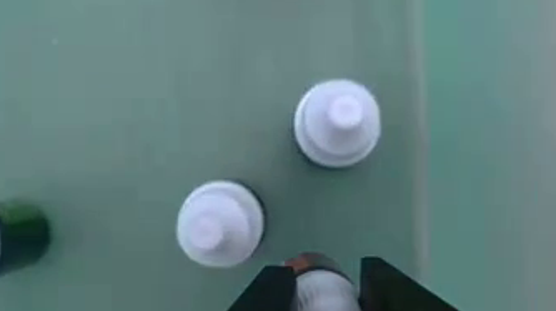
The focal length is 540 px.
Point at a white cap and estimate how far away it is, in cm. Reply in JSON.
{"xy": [335, 117], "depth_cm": 10.2}
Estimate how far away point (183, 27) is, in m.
0.144
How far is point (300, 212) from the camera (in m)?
0.144
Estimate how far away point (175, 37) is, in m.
0.144
